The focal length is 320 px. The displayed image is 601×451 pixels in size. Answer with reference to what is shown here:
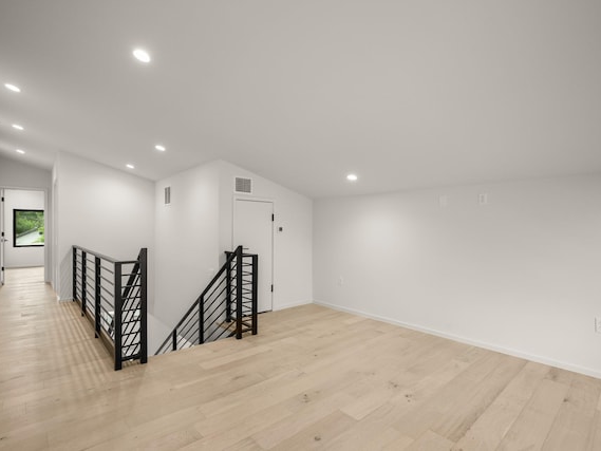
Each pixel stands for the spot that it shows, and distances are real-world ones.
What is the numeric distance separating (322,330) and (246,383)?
1.77 m

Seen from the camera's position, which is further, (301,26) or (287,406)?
(287,406)

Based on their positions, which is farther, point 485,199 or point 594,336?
point 485,199

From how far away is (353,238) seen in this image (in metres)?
5.24

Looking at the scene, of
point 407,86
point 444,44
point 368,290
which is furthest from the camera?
point 368,290

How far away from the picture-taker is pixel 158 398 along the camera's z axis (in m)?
2.43

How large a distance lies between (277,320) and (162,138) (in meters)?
3.12

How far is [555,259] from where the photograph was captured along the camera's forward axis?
326cm

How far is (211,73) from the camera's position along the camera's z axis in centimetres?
270

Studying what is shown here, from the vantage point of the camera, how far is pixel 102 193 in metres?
6.54

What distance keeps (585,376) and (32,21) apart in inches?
221

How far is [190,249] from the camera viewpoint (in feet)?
18.2

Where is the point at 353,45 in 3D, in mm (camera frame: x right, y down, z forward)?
(351, -1197, 2113)

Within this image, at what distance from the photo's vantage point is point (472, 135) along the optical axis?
9.38 ft

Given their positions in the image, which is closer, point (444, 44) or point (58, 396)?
point (444, 44)

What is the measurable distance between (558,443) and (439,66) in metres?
2.61

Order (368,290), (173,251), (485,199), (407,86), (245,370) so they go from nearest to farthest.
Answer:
(407,86)
(245,370)
(485,199)
(368,290)
(173,251)

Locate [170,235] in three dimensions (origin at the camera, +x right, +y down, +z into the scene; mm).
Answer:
(-2636, 196, 6379)

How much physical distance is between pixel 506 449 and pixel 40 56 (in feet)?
15.6

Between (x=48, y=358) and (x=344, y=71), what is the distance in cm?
383

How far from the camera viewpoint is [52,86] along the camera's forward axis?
11.1 feet

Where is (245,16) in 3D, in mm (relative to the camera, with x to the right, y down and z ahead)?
(-352, -1335, 2017)

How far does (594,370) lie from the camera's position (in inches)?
119
